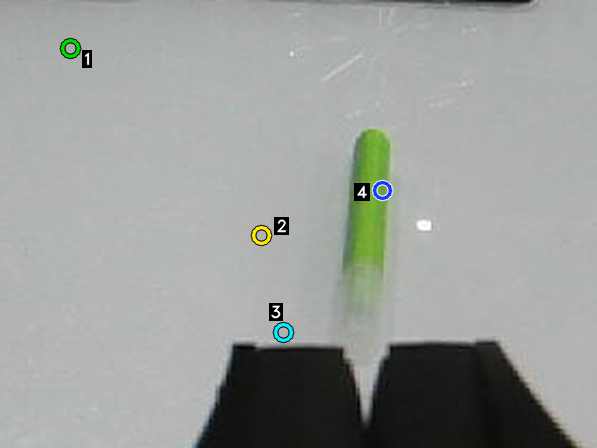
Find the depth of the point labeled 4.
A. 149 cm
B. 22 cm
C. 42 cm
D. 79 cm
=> C. 42 cm
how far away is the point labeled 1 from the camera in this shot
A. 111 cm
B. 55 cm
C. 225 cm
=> B. 55 cm
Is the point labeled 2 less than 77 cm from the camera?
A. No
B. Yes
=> B. Yes
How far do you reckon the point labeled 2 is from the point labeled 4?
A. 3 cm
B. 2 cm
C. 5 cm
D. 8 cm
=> C. 5 cm
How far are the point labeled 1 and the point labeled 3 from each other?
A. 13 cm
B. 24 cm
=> B. 24 cm
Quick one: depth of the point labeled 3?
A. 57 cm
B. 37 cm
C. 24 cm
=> B. 37 cm
